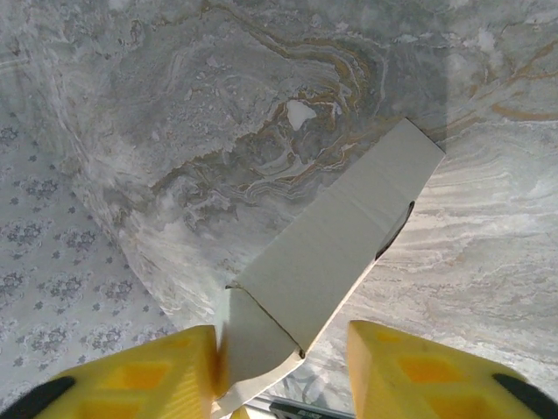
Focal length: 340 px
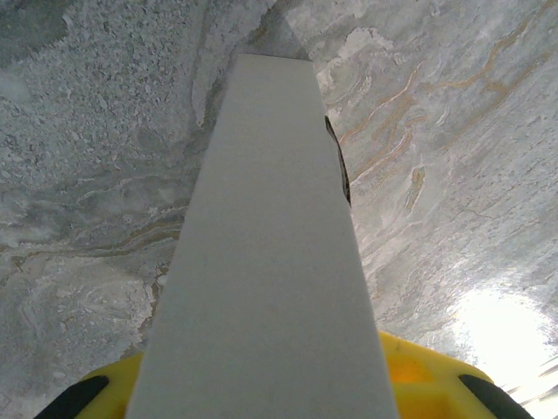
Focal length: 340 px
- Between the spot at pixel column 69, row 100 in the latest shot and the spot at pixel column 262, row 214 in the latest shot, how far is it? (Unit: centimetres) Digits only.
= 11.6
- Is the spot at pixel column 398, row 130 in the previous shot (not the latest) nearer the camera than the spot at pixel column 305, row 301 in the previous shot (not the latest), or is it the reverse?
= spot at pixel column 305, row 301 in the previous shot (not the latest)
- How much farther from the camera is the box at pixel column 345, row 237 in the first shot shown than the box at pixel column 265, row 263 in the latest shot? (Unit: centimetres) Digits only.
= 5.5
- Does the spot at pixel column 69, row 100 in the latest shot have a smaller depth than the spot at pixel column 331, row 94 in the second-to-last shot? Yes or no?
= Yes.
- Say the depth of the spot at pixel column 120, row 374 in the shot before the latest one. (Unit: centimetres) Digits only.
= 6.9
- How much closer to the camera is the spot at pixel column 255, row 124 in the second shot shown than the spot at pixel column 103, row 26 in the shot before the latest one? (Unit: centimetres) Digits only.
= 20.4
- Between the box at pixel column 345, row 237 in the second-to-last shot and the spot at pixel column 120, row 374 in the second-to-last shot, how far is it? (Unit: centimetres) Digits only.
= 7.7
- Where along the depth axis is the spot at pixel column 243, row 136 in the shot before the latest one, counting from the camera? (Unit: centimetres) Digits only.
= 25.6
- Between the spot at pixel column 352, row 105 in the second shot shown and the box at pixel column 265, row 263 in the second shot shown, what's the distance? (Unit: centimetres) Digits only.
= 9.7
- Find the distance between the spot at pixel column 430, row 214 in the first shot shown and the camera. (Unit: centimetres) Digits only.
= 19.2
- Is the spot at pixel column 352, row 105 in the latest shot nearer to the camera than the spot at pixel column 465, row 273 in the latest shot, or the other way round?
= spot at pixel column 352, row 105 in the latest shot
